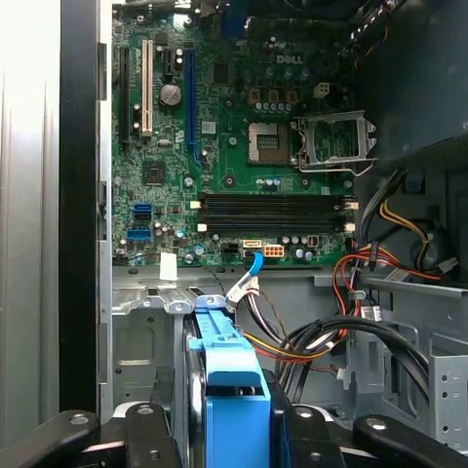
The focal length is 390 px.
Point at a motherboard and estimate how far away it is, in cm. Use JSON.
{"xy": [216, 111], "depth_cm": 37.1}
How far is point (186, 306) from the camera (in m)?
0.22
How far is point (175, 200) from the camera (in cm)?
36.4
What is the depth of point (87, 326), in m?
0.20
